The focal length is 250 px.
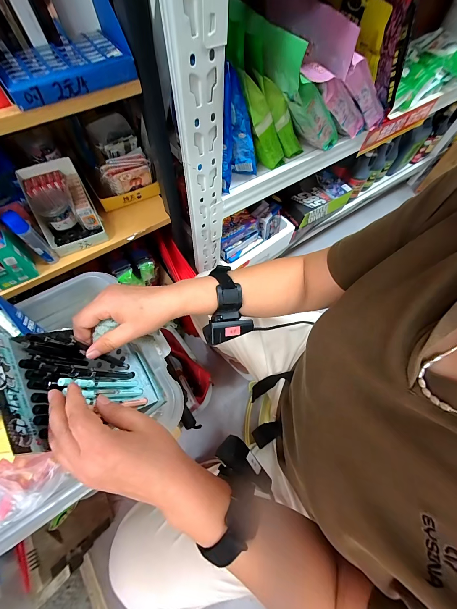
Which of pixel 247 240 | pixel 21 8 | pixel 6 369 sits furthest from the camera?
pixel 247 240

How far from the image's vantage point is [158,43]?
344 millimetres

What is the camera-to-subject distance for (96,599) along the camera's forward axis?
25.52 inches

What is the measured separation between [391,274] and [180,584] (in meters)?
0.510

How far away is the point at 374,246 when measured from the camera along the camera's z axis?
270 millimetres

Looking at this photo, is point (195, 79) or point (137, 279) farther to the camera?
point (137, 279)

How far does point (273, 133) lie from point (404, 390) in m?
0.553

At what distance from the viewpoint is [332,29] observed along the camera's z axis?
45.9 centimetres

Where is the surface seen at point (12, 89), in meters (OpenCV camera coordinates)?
(-0.259, -0.258, 0.300)

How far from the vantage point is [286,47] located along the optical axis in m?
0.408

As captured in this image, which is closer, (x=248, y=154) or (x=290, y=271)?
(x=290, y=271)

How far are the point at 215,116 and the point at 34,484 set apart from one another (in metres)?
0.571

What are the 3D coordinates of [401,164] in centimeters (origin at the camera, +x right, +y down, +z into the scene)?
(73.2, -59.5, 105.8)

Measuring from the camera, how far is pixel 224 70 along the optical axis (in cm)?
35.2

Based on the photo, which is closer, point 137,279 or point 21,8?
point 21,8

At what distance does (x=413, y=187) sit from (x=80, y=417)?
5.442 ft

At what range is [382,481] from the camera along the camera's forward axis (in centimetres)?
18.2

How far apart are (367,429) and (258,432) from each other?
292 millimetres

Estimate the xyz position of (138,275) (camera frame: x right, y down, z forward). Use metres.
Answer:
(-0.263, -0.084, 0.729)

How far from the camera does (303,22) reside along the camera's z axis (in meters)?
0.501

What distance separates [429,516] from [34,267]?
2.170 feet

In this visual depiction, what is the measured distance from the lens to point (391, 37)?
0.488 m

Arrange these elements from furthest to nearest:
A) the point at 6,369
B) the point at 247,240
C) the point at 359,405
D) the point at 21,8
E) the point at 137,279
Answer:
1. the point at 247,240
2. the point at 137,279
3. the point at 21,8
4. the point at 6,369
5. the point at 359,405
